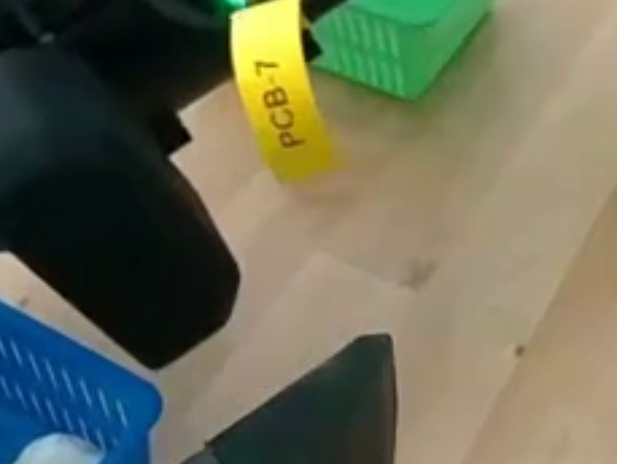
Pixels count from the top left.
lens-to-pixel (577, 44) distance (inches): 16.5
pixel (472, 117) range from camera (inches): 15.5
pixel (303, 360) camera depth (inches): 12.6
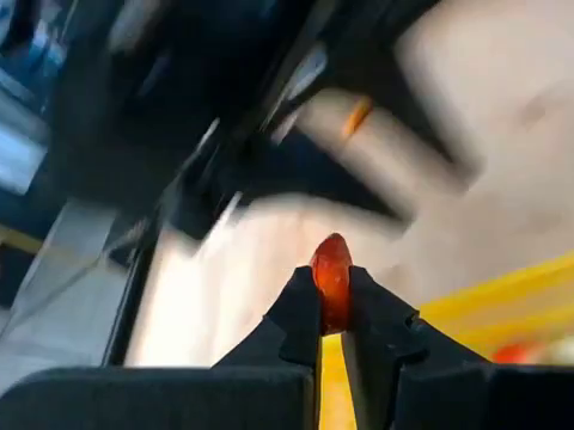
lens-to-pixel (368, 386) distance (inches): 3.1
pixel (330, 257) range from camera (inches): 4.0
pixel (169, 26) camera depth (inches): 4.5
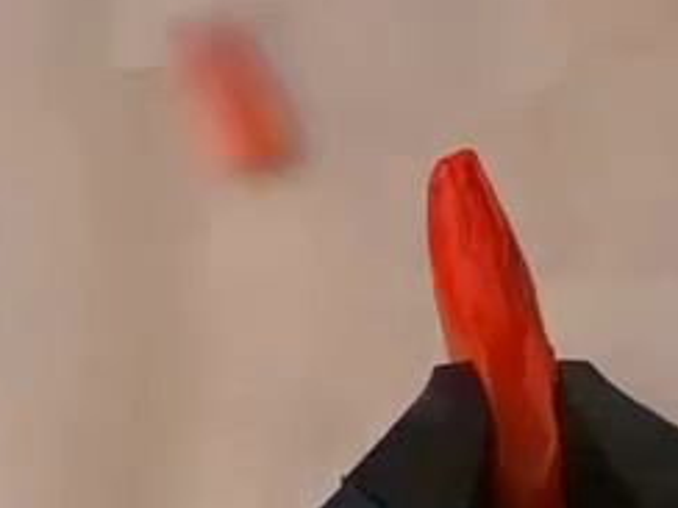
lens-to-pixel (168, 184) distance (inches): 10.3
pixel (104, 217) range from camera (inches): 10.5
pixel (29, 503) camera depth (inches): 10.0
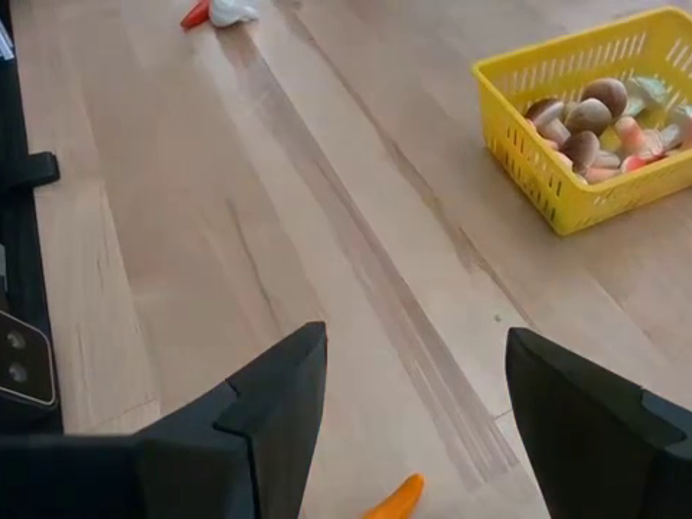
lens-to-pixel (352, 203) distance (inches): 11.6
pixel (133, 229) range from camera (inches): 11.7
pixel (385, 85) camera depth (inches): 14.0
